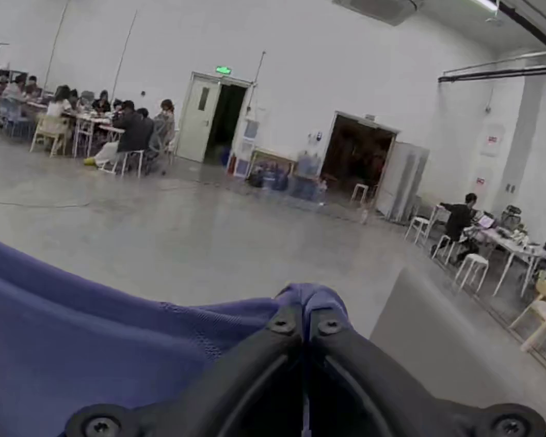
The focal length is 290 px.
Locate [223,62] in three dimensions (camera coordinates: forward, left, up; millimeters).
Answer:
(5951, 1189, 3478)

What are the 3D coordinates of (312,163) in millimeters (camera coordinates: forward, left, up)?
(6328, -864, 1205)

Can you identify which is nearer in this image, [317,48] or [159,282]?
[159,282]

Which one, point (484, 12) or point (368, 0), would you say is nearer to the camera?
point (368, 0)

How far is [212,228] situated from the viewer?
141.56 inches

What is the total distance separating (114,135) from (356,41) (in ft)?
18.25

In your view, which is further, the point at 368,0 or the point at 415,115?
the point at 415,115

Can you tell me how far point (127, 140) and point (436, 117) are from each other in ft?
22.73

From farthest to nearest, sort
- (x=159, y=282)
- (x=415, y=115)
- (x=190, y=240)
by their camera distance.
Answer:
(x=415, y=115), (x=190, y=240), (x=159, y=282)

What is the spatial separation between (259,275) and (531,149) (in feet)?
23.87

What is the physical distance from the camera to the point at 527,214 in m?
5.18

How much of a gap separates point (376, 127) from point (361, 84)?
1.13 metres

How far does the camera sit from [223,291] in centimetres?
243.1

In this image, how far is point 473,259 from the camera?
336.0 cm

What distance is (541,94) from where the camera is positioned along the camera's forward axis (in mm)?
4839

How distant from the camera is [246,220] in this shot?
414.6cm

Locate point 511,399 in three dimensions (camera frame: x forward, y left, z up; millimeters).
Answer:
(443, -525, -445)

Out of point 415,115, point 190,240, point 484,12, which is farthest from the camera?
point 415,115

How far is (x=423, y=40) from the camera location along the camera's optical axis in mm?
5713

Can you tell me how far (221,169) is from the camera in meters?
6.65

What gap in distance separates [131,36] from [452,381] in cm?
797.2

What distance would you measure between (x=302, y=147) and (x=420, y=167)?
8.861 ft

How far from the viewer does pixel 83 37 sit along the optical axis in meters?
5.58
